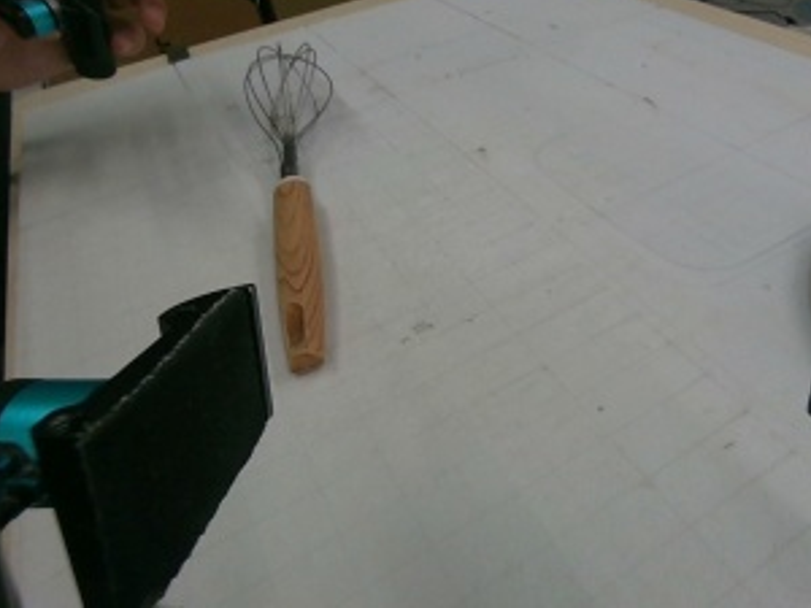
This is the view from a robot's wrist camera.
> If the image is read out row by row starting from the top, is the whisk located at (x=287, y=79) reached before the wooden handle located at (x=296, y=217)? Return JSON.
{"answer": "yes"}
> Imagine walking toward the camera from a point far beyond both objects along its line of sight. Which would you reach second, the whisk located at (x=287, y=79) or the wooden handle located at (x=296, y=217)? Return JSON.
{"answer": "the wooden handle"}
> If they were exactly equal in size, which would fill more of the frame: the whisk located at (x=287, y=79) or the wooden handle located at (x=296, y=217)? Return JSON.
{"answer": "the wooden handle"}
